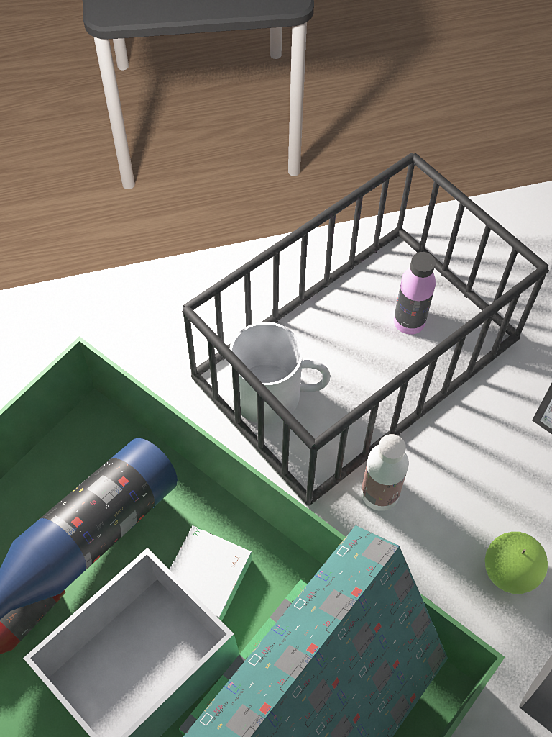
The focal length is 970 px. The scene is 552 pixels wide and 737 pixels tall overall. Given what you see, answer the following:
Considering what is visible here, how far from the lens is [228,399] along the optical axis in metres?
1.26

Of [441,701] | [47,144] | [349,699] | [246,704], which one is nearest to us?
[246,704]

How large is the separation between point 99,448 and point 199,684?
34.2 centimetres

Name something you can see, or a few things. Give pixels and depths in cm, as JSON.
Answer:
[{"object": "box", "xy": [211, 568], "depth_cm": 111.7}]

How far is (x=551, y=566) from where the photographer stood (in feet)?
3.79

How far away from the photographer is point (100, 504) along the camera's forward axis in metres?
1.07

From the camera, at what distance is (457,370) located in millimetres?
1286

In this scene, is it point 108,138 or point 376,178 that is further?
point 108,138

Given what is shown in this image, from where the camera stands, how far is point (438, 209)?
1420 mm

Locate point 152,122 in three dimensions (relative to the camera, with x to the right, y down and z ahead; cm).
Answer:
(-29.3, -58.4, 231.6)

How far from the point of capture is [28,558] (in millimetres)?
1019

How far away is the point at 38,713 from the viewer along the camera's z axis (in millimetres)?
1063

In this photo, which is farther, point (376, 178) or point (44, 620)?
point (376, 178)

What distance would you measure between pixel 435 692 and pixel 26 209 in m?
1.51

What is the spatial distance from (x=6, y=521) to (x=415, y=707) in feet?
1.72

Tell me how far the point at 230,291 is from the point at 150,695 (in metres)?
0.55

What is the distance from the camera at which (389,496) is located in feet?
3.77

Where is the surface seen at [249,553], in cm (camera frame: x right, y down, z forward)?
(-3.0, 21.3, 112.7)
